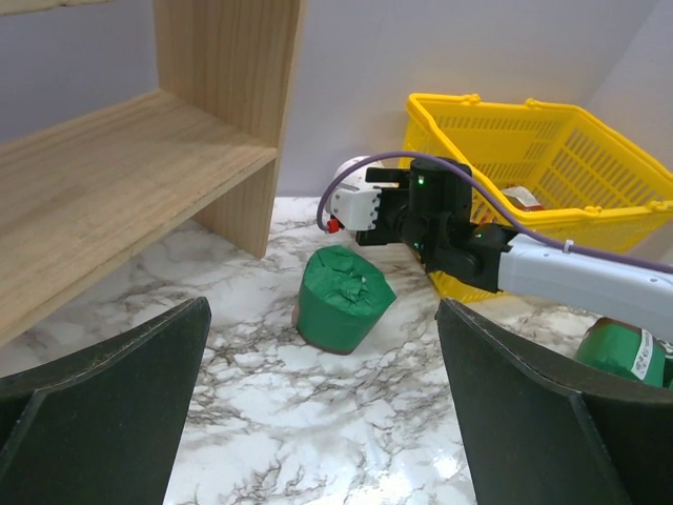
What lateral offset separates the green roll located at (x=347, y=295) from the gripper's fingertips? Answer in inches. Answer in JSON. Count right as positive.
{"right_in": 0.7}
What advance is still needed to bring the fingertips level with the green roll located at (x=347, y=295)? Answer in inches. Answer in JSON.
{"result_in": 8.4}
